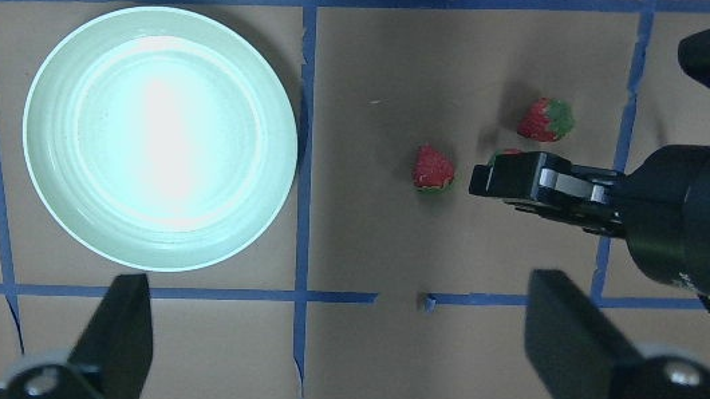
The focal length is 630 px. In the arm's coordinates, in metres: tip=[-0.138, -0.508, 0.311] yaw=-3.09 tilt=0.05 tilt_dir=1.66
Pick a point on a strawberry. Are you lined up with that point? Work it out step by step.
Strawberry: at (547, 121)
Where the gripper would land: (316, 83)
Offset right in the picture ≈ 0.160 m
Offset up in the picture ≈ -0.024 m
Picture right, in the arm's axes = (cos(yaw), sin(yaw)) = (cos(-3.09), sin(-3.09)) = (-0.999, -0.052)
Picture up, in the arm's axes = (-sin(yaw), cos(yaw)) = (0.052, -0.999)
Move = offset right × picture right + offset up × picture up = 0.160 × (-0.999, -0.052) + (-0.024) × (0.052, -0.999) = (-0.161, 0.016) m
Goal = tip + move = (-0.138, -0.508) + (-0.161, 0.016) = (-0.299, -0.492) m
Length of the move = √((-0.161)² + 0.016²) = 0.162 m
Lined up (within 0.02 m)? 0.162 ≥ 0.02, so no
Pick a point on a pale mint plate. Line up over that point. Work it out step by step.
Pale mint plate: at (161, 127)
Where the gripper would land: (316, 83)
Offset right in the picture ≈ -0.115 m
Offset up in the picture ≈ -0.030 m
Picture right, in the arm's axes = (cos(yaw), sin(yaw)) = (cos(-3.09), sin(-3.09)) = (-0.999, -0.052)
Picture up, in the arm's axes = (-sin(yaw), cos(yaw)) = (0.052, -0.999)
Move = offset right × picture right + offset up × picture up = -0.115 × (-0.999, -0.052) + (-0.030) × (0.052, -0.999) = (0.113, 0.036) m
Goal = tip + move = (-0.138, -0.508) + (0.113, 0.036) = (-0.025, -0.472) m
Length of the move = √(0.113² + 0.036²) = 0.119 m
Already lined up (within 0.02 m)? 0.119 ≥ 0.02, so no
